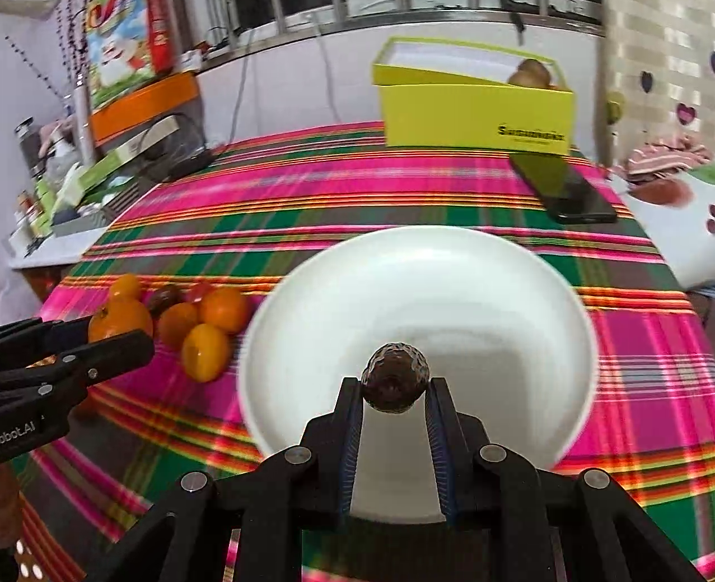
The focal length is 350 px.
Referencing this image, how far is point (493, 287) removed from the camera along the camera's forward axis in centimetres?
21.3

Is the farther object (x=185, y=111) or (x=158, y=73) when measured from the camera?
(x=185, y=111)

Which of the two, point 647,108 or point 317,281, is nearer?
point 317,281

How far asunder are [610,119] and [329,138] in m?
0.534

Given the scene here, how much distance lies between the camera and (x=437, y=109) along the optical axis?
1.357 ft

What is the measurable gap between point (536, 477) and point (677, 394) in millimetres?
164

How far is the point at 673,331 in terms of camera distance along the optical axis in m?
0.161

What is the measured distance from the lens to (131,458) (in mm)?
171

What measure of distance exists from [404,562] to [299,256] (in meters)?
0.244

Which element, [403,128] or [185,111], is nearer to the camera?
[403,128]

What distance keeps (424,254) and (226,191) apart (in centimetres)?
34.3

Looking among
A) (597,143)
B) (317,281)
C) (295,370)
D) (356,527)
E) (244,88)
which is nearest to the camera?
(356,527)

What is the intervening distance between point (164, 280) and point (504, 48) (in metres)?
0.589

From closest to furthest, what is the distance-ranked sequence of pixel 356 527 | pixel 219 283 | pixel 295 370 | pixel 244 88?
pixel 356 527
pixel 295 370
pixel 219 283
pixel 244 88

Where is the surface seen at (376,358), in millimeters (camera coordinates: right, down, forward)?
(6, 23, 118)

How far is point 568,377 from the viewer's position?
0.150 metres

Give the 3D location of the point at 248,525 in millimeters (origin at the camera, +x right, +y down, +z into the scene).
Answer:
(-22, 45, 53)

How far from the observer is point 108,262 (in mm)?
390

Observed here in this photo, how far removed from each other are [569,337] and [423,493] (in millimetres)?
113

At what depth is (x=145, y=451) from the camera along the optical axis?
0.573 feet

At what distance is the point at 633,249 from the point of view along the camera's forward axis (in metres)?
0.228

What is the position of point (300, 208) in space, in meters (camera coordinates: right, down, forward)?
(-0.063, -0.090, 0.367)

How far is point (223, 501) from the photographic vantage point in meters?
0.064
